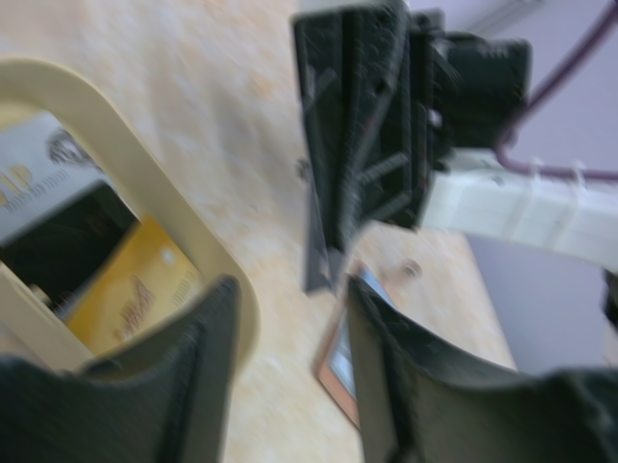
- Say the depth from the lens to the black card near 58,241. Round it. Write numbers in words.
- twenty centimetres
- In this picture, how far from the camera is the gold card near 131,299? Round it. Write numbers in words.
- twenty-one centimetres
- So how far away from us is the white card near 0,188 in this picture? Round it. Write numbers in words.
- nineteen centimetres
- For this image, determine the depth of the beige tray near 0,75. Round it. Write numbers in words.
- eighteen centimetres
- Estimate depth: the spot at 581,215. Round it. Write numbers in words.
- thirty centimetres
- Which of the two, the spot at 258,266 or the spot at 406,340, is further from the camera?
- the spot at 258,266
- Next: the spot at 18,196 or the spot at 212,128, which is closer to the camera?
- the spot at 18,196
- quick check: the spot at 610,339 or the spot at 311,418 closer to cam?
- the spot at 311,418
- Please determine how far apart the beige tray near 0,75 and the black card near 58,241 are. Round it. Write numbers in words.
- eight centimetres
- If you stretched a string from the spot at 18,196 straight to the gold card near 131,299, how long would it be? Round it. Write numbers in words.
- seven centimetres
